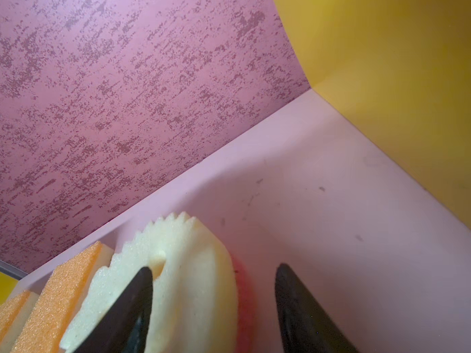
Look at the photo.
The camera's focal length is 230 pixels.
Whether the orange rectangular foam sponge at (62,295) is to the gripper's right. No
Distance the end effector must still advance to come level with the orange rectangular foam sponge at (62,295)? I'd say 62 millimetres.
